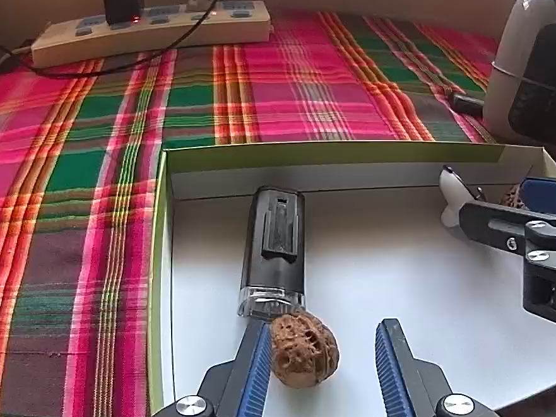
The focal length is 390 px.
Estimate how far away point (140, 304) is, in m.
0.162
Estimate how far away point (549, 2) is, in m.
0.210
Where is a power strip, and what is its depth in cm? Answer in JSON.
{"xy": [236, 21], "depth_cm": 33.7}
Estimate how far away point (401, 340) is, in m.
0.104
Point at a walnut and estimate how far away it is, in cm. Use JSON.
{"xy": [303, 345], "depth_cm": 13.5}
